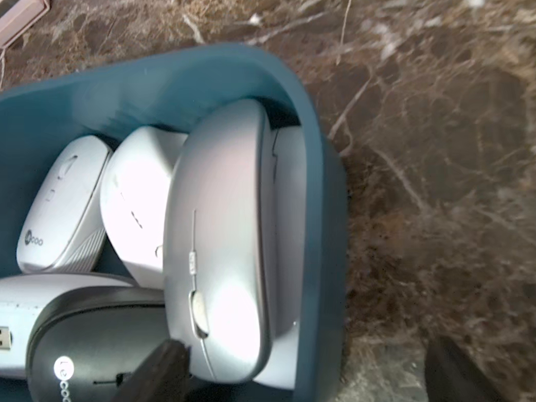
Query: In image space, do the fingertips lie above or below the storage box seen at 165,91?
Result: The fingertips appear below the storage box seen at 165,91 in the camera image.
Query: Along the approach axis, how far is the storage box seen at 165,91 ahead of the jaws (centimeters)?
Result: Still 10.4 centimeters.
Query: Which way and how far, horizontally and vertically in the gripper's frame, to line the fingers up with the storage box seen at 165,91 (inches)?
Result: It's 2.7 inches left and 1.6 inches up.
